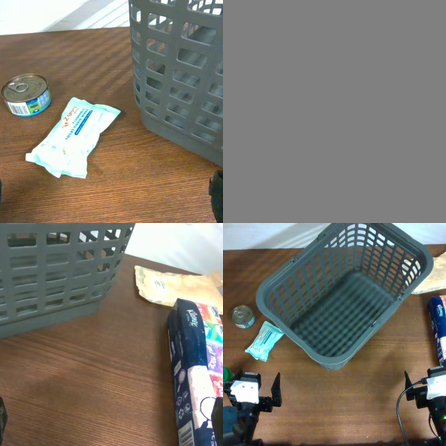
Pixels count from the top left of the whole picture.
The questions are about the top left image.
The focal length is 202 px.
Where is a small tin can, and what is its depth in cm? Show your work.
Location: (26, 94)
Edges: (4, 101), (48, 89)
Span in pixels = √((48 − 4)² + (101 − 89)²) = 46 px
True span ≈ 6.9 cm
Distance from the camera = focal length × true span ÷ span in pixels = 202 × 6.9 ÷ 46 = 30.3 cm
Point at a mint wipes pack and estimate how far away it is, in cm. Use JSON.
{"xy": [75, 135], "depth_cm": 26.2}
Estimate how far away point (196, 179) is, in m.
0.247
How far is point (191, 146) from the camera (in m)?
0.266
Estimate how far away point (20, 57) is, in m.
0.465
